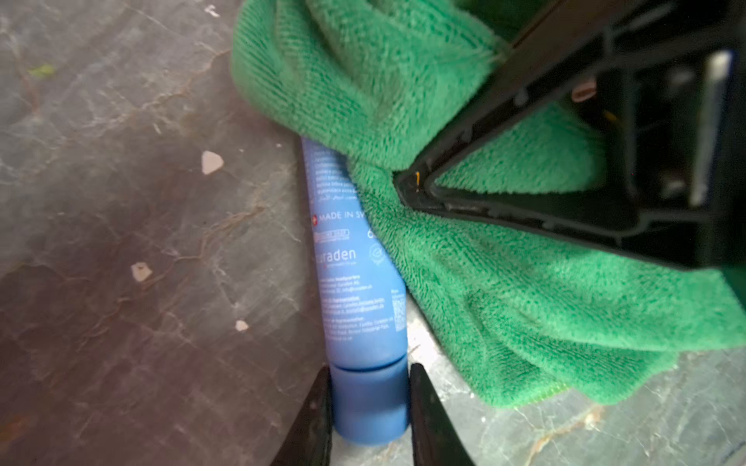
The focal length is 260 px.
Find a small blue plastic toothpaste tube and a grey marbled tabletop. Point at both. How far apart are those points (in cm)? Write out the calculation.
Small blue plastic toothpaste tube: pixel (354, 282), depth ≈ 8.4 cm
Grey marbled tabletop: pixel (121, 202), depth ≈ 10.4 cm
Difference across the image ≈ 9.8 cm
Depth difference = 10.4 − 8.4 = 2.0 cm
Straight-line distance = √(difference across the image² + depth difference²) = √(9.8² + 2.0²) = 10.0 cm
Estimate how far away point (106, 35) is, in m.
0.105
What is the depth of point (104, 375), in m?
0.101
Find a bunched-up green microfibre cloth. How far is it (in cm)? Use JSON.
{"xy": [504, 290], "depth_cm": 9.2}
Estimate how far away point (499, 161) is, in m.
0.075
